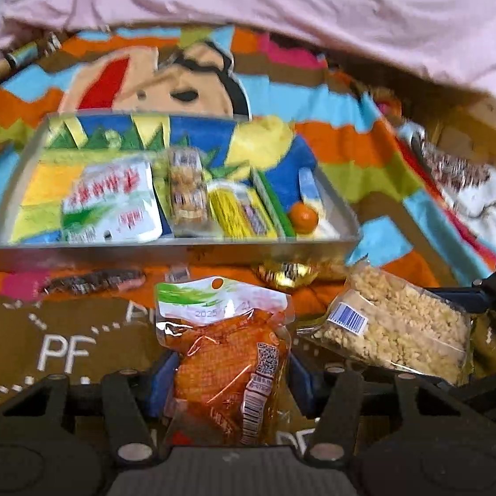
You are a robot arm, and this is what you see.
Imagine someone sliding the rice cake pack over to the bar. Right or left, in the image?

left

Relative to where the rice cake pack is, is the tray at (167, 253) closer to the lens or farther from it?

farther

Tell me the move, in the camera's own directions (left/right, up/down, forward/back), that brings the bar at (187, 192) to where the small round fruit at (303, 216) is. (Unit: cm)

right 11.5 cm, down 1.7 cm, forward 3.0 cm

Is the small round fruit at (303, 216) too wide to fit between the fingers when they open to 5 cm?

no

